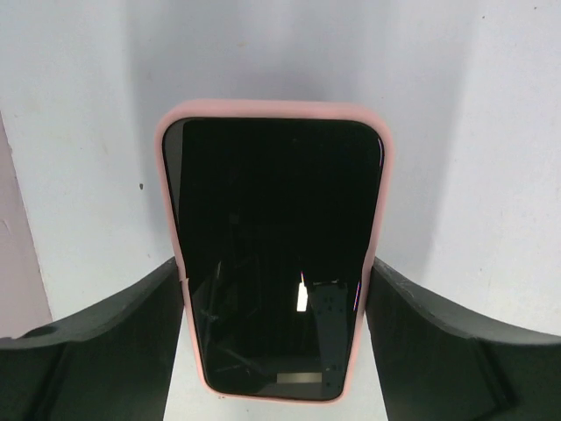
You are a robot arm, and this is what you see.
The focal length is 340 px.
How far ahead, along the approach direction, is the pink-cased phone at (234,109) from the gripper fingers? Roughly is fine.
about 0.01 meters
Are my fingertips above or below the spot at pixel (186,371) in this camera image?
above
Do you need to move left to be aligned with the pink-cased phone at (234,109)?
yep
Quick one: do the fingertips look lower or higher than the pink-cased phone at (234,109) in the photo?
lower
